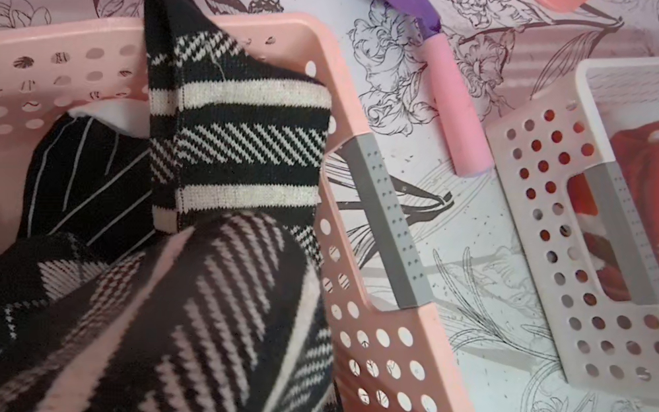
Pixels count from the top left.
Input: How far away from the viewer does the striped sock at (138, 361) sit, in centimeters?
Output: 7.4 centimeters
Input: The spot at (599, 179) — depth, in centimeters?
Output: 31.6 centimeters
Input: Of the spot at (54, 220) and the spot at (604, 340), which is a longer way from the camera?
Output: the spot at (604, 340)
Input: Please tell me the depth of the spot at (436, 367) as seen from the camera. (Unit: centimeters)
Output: 21.2 centimeters
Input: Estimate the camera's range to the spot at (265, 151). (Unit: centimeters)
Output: 21.0 centimeters
